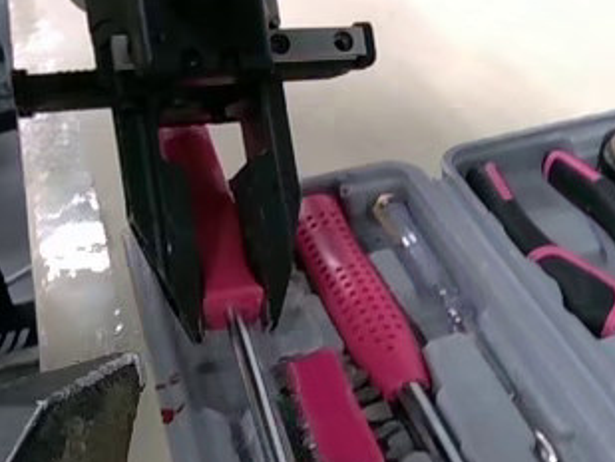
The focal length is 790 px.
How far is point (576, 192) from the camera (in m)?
0.306
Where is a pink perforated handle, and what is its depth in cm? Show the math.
Position in the image: (371, 325)
Edge pixels: (331, 314), (382, 283)
Span in pixels = sqrt((382 - 331)^2 + (314 - 283)^2) = 60 px
Real span: about 2.0 cm
Depth = focal length * real span / span in pixels = 790 * 2.0 / 60 = 26.3 cm
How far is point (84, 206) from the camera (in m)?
0.324
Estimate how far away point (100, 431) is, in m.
0.087
